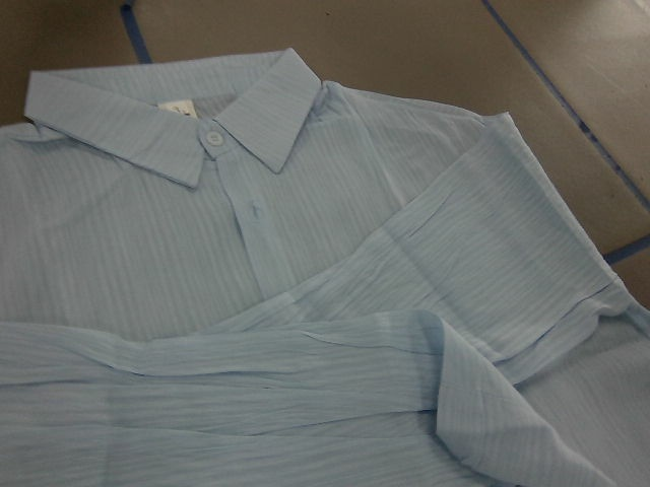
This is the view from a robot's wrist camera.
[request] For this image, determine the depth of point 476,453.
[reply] 29.2 cm
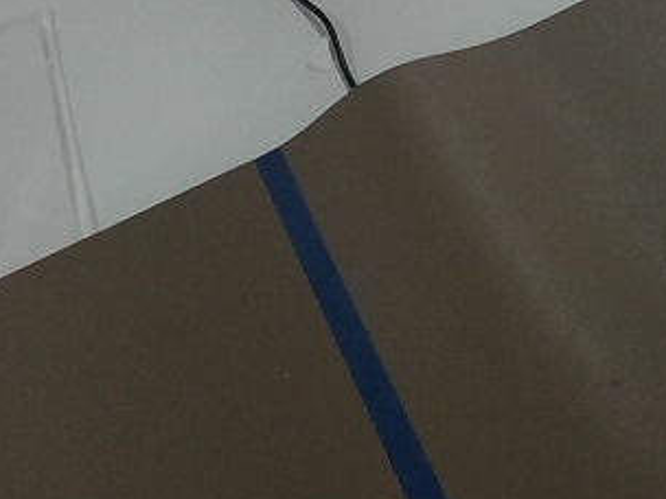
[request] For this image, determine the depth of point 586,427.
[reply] 28.2 cm
